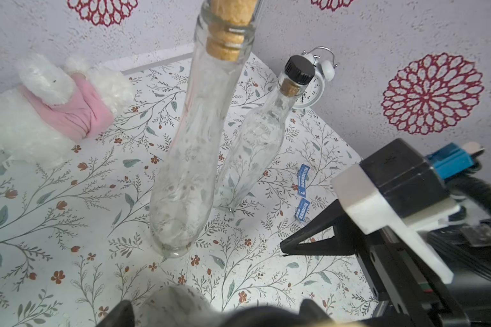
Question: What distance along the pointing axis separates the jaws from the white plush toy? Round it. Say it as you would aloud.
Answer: twenty-five centimetres

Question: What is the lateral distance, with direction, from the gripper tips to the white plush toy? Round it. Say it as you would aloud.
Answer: twenty-five centimetres left

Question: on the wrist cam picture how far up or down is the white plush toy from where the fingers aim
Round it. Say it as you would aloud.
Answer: four centimetres up

